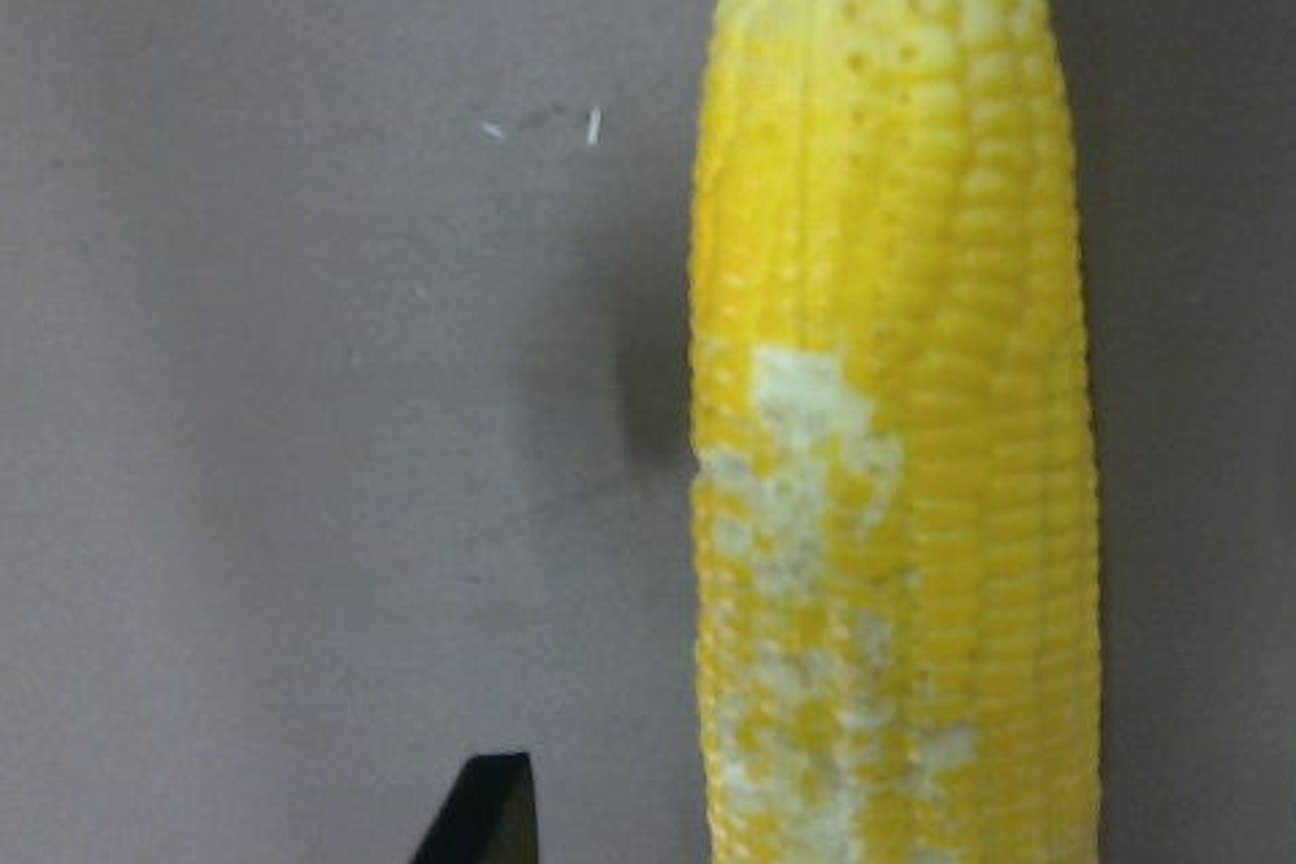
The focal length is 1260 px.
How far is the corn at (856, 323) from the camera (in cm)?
14.3
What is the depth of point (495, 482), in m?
0.184
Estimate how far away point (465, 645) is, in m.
0.193
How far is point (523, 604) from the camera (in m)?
0.190
